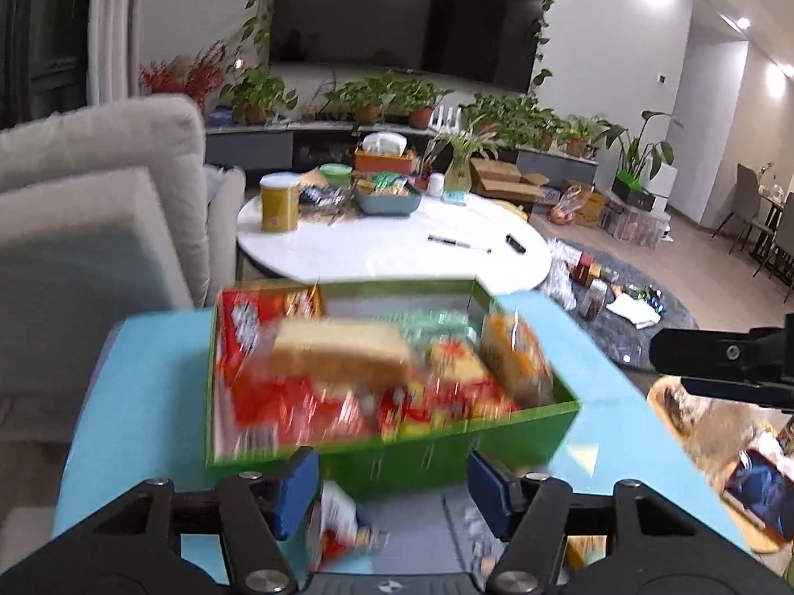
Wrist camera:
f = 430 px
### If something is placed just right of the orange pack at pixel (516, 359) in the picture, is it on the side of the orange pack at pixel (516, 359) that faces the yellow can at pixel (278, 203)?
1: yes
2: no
2

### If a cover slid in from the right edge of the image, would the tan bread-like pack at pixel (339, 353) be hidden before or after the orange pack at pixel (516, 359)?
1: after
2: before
1

